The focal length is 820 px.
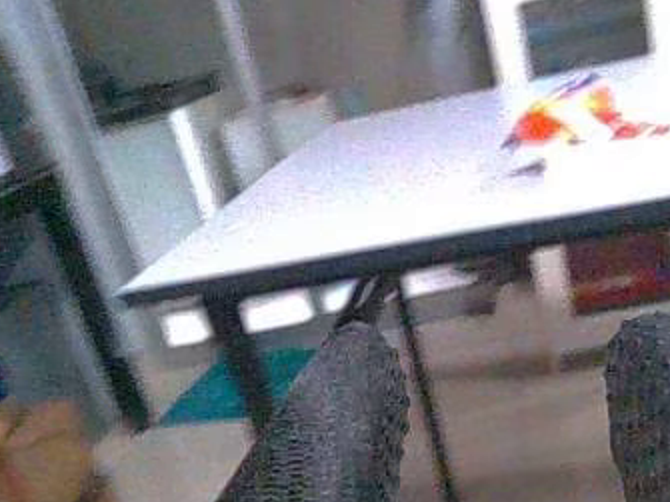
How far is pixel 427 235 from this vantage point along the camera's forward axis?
0.65 meters

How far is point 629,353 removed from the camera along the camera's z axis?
0.283 ft

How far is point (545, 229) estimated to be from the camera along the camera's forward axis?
624mm

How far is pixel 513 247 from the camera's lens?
63.5 centimetres

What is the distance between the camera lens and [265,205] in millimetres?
870

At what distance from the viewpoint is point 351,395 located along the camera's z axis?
77 millimetres

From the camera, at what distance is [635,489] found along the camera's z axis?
90 mm

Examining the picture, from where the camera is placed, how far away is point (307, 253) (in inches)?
27.08

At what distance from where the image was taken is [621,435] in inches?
3.89
